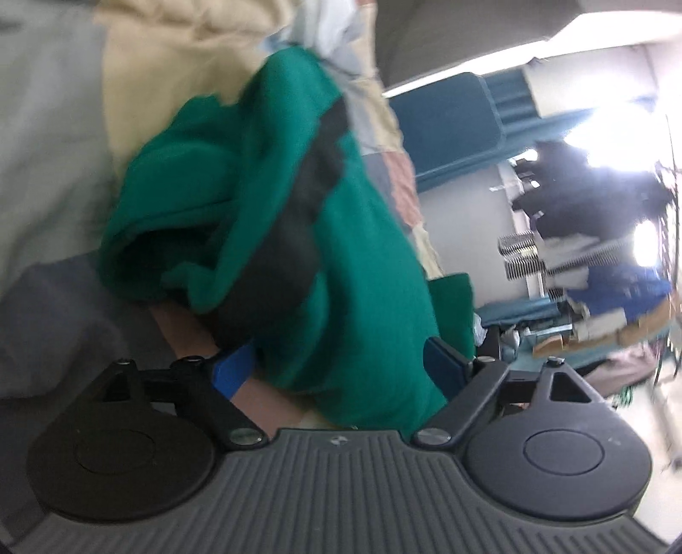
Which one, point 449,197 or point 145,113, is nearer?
point 145,113

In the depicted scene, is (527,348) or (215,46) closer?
(215,46)

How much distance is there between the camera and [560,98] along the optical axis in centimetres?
147.0

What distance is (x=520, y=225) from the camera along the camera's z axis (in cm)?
202.6

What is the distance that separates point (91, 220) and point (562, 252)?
75.55 inches

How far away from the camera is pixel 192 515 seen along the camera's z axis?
36 millimetres

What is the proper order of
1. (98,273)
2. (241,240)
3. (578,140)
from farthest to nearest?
(578,140) → (98,273) → (241,240)

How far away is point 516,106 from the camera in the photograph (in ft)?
5.427

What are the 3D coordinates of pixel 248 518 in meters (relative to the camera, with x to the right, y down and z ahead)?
(-0.014, 0.040, 0.038)

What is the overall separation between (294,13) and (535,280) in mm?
2495

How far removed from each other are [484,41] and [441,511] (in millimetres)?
1437

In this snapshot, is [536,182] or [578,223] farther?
[536,182]

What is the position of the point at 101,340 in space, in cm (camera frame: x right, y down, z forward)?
(-12.3, 3.8, 12.8)

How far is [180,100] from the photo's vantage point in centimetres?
21.3

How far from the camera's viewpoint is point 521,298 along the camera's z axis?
227.3 cm

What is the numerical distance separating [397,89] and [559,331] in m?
1.530

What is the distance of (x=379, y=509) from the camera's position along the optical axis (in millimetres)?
41

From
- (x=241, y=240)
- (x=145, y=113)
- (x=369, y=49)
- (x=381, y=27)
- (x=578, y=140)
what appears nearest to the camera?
(x=241, y=240)

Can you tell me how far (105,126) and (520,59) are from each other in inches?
70.38

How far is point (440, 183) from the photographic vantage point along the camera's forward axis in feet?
6.904

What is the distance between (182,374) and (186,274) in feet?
0.155

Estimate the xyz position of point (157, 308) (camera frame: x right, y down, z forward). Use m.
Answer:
(-0.105, 0.024, 0.163)

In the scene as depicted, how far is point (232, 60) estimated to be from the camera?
0.277m
